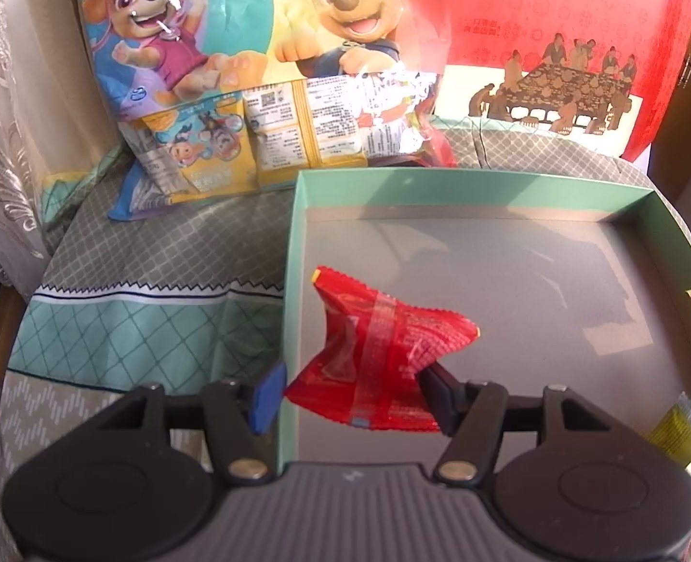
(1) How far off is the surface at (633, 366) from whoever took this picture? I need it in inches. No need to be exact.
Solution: It's about 9 inches away.
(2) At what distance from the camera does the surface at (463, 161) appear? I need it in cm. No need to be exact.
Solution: I'd say 38 centimeters.
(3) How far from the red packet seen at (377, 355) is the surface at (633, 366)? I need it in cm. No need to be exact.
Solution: approx 25 centimeters
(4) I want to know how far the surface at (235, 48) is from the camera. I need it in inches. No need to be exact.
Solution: 10 inches or so.
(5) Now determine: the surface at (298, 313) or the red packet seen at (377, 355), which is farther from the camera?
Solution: That's the surface at (298, 313).
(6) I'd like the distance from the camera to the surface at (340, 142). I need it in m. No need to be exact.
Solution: Somewhere near 0.31 meters.
